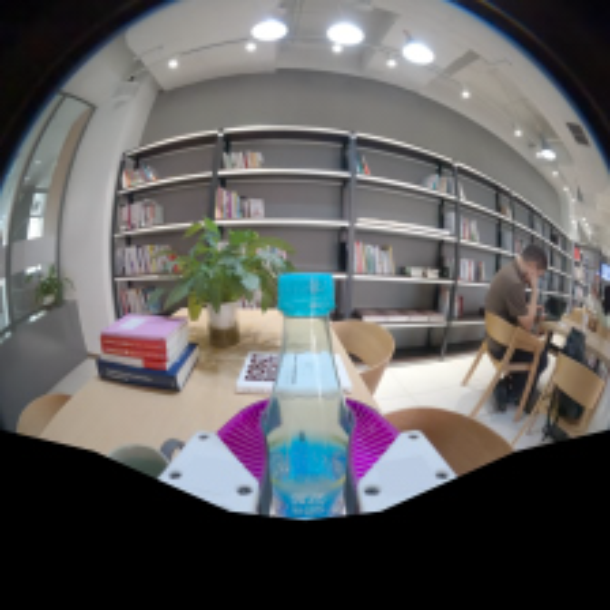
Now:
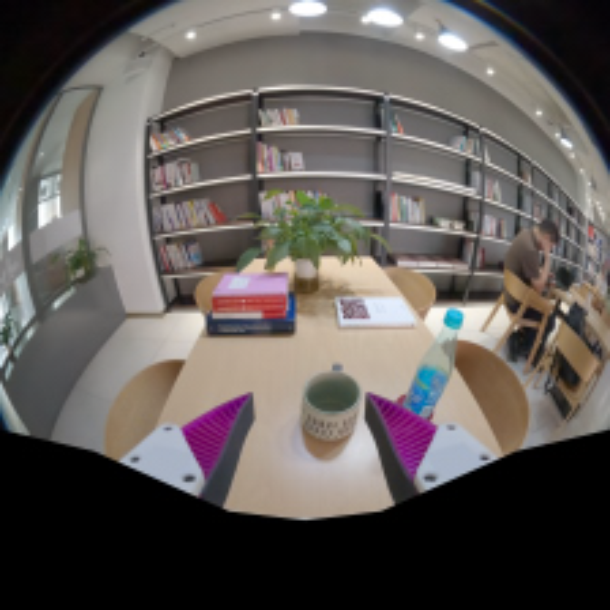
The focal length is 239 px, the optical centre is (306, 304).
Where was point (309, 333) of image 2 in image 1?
[196, 393]
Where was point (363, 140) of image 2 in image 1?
[329, 186]
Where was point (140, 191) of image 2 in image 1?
[106, 229]
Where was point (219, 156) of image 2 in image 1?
[183, 201]
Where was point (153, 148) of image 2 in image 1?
[124, 185]
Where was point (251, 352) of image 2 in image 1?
[125, 405]
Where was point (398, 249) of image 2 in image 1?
[365, 303]
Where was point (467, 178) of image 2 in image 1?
[441, 220]
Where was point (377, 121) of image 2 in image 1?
[343, 164]
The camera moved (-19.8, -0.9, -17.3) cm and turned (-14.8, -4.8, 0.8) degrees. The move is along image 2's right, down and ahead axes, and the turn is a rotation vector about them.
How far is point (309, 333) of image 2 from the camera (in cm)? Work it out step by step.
Match in image 1: (196, 393)
Lens distortion: too large to triangulate
Estimated depth ≈ 65.6 cm
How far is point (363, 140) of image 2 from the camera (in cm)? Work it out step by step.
Match in image 1: (329, 186)
Lens distortion: too large to triangulate
Estimated depth ≈ 175.8 cm
